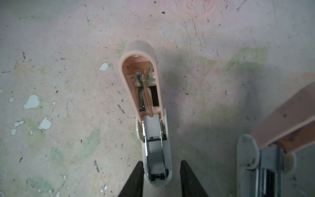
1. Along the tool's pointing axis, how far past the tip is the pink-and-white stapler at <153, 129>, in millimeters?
17
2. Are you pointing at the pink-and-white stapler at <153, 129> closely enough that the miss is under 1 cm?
No.
